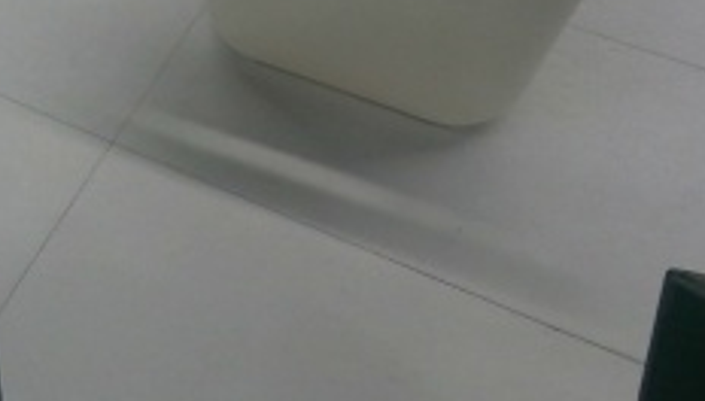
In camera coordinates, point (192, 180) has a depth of 17.4 cm.
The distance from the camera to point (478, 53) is 15.4 cm.
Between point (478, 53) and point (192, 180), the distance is 7.7 cm.
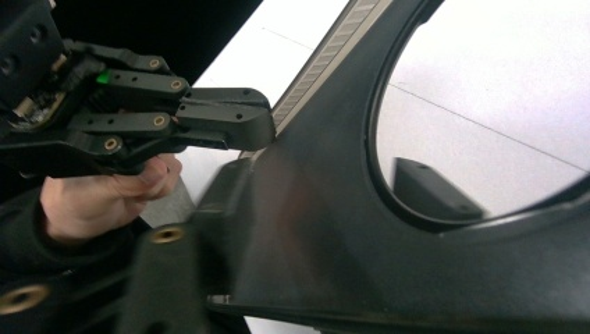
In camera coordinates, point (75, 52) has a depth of 15.1 cm.
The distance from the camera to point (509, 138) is 16.5 cm.
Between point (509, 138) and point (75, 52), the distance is 23.2 cm.
